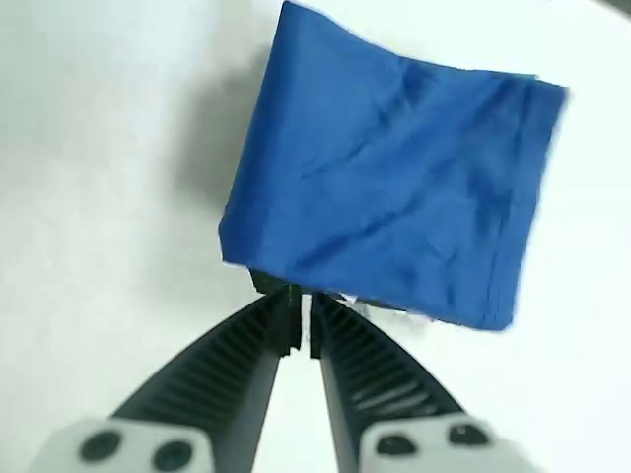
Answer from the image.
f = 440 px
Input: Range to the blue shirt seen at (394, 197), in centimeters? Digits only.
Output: 25.8
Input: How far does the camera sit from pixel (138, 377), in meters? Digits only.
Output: 0.281
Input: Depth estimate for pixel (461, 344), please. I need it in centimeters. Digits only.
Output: 33.4
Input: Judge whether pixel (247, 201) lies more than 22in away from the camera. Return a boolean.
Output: False
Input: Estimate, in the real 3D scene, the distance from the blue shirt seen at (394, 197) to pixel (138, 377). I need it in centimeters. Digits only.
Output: 19.5
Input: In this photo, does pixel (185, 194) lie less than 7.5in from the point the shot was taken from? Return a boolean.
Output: False
